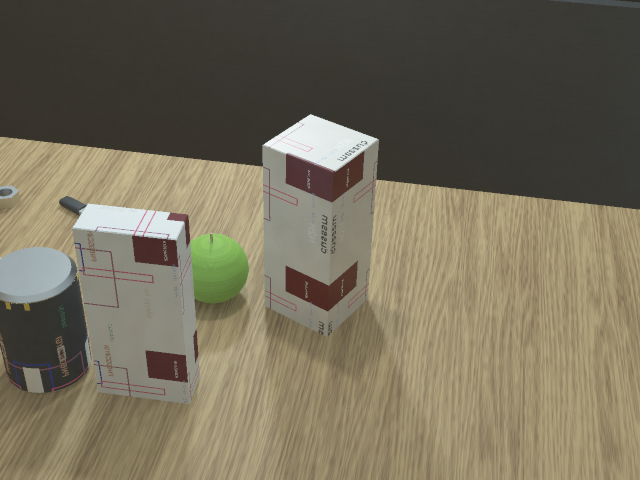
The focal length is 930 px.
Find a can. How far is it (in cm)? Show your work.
Pixel: (42, 320)
Edge pixels: (29, 248), (52, 391)
Apparent size = √((52 − 29)² + (391 − 248)²) = 145 px
Actual size ≈ 12.4 cm
Depth = focal length × actual size / apparent size = 930 × 12.4 / 145 = 79.5 cm
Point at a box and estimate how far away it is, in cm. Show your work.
Pixel: (318, 221)
Edge pixels: (307, 326), (322, 119)
Apparent size = √((322 − 307)² + (326 − 119)²) = 208 px
Actual size ≈ 19.6 cm
Depth = focal length × actual size / apparent size = 930 × 19.6 / 208 = 87.6 cm
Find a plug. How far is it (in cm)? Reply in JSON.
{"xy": [72, 205], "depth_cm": 103.2}
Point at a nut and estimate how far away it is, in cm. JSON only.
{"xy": [9, 197], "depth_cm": 103.3}
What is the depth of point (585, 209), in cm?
106.6
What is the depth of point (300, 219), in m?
0.823
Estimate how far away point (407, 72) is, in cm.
127.8
